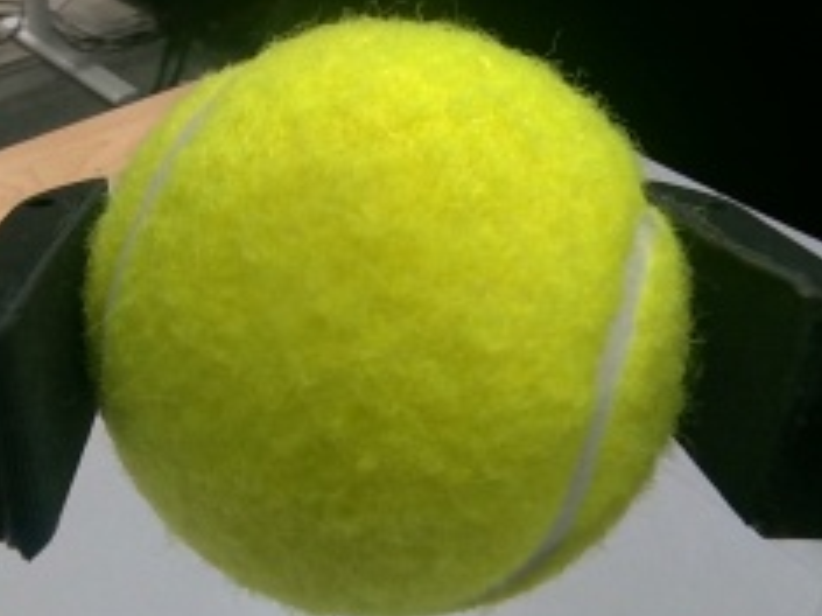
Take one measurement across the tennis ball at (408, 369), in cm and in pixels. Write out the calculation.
Actual size ≈ 6.7 cm
Endpoints: (259, 54), (514, 592)
Size in pixels = √((514 − 259)² + (592 − 54)²) = 595 px
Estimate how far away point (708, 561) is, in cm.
30.0
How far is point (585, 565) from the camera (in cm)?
29.2
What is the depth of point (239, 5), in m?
1.741
